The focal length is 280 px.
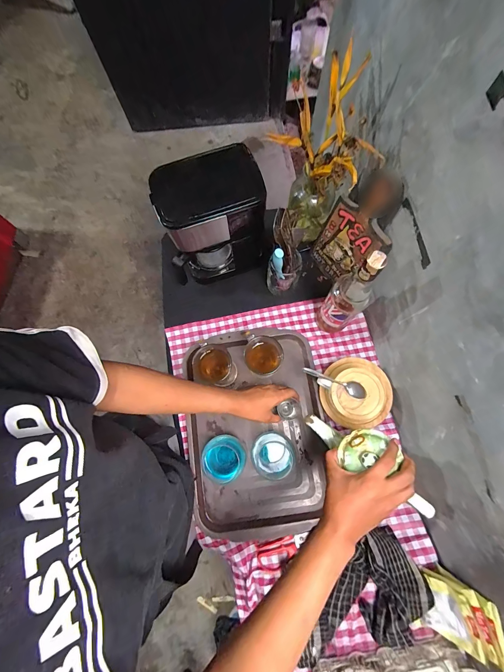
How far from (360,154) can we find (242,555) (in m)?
0.870

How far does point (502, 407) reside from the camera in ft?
1.161

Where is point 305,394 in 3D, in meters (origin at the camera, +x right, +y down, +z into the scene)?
(0.129, 0.141, 0.679)

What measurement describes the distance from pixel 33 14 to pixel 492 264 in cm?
244.6

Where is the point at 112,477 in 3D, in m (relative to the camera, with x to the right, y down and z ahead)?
(-0.153, 0.156, 0.310)

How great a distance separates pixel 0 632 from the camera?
17.0 cm

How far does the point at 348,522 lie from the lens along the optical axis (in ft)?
1.258

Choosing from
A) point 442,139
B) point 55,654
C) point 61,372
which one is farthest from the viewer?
point 442,139

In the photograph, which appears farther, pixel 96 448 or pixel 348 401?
pixel 348 401

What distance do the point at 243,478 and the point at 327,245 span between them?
57.0 centimetres

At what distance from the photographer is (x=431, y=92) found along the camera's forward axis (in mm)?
391

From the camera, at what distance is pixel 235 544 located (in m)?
0.577

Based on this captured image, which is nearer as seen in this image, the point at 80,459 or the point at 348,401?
the point at 80,459

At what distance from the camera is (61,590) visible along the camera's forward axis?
8.51 inches

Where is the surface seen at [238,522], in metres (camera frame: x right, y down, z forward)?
(-0.029, 0.393, 0.593)

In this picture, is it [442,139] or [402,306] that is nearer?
[442,139]

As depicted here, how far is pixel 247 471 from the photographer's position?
2.033 feet

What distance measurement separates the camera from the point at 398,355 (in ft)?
1.910

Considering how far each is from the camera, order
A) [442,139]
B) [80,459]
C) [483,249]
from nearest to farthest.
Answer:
1. [80,459]
2. [483,249]
3. [442,139]

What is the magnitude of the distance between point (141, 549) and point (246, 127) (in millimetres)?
2388

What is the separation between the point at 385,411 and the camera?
613 mm

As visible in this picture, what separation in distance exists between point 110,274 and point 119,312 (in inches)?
9.26

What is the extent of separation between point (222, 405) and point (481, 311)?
413 mm
